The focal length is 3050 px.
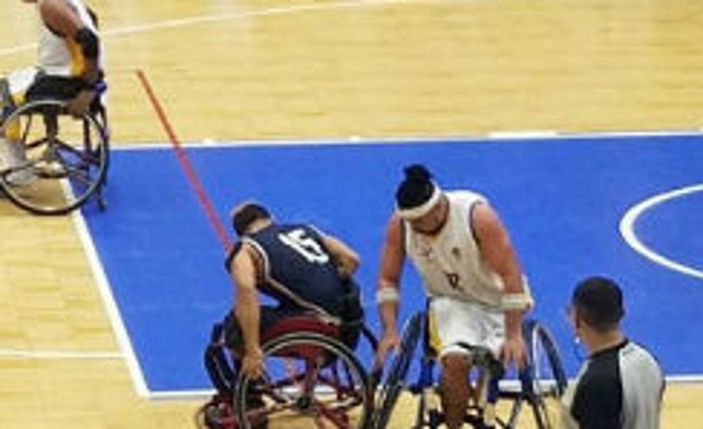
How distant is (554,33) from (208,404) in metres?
8.99

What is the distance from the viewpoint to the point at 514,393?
14527 millimetres

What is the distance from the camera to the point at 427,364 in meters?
14.5

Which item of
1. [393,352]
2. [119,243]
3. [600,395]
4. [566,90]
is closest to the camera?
[600,395]

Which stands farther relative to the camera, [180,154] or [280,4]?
[280,4]

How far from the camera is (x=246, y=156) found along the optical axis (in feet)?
64.9

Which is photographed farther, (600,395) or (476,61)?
(476,61)

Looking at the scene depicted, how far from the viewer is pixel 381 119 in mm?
20728

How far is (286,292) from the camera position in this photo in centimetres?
1433

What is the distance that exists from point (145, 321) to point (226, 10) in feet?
24.7

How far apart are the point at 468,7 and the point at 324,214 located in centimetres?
583

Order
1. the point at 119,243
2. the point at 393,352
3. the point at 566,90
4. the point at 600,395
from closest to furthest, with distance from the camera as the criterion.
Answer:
the point at 600,395 < the point at 393,352 < the point at 119,243 < the point at 566,90

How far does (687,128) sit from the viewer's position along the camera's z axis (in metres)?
20.7

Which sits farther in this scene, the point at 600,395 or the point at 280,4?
the point at 280,4

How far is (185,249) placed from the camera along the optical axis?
17943mm

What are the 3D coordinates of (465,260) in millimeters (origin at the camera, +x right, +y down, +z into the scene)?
(529, 214, 14268)

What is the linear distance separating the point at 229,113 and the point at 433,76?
184cm

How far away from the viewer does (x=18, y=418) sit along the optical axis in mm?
15134

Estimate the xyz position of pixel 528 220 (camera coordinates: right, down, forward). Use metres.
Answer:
(1.07, 0.03, 18.51)

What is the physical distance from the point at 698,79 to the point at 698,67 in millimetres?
375

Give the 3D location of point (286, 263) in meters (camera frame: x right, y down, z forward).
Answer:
(-0.30, 0.23, 14.36)

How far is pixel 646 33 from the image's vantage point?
76.6 feet

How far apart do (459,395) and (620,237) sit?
4148mm
